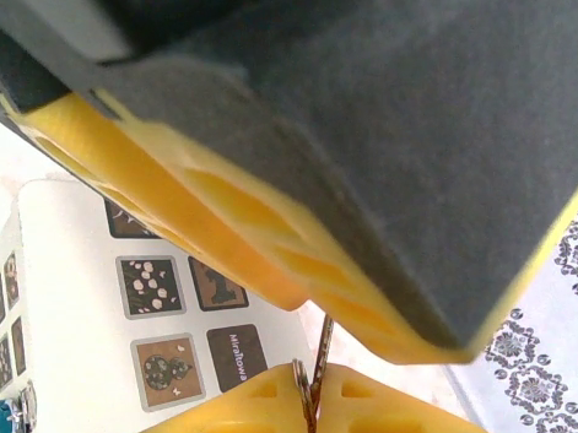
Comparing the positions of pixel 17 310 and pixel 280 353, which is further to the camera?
pixel 280 353

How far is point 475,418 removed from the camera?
1.964 ft

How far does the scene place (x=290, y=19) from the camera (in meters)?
0.032

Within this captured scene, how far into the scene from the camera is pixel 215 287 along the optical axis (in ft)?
1.048

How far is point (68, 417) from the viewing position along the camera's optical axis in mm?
230

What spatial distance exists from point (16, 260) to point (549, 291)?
52.7cm

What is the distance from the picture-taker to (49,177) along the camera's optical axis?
14.87 inches

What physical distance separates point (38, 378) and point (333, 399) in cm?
20.4

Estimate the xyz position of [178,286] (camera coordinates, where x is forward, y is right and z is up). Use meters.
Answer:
(0.302, -0.068, -0.043)

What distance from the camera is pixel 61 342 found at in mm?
245

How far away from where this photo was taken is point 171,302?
0.293 meters

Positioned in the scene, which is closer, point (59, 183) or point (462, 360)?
point (462, 360)

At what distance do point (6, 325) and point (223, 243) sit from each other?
0.250 meters

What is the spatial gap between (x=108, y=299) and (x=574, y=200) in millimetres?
257

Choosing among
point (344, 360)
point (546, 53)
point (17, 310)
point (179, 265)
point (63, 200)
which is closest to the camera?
point (546, 53)

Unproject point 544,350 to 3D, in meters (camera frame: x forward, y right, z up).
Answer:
(0.552, 0.298, -0.156)

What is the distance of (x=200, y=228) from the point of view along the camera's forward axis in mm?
84

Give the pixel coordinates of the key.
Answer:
[324,353]
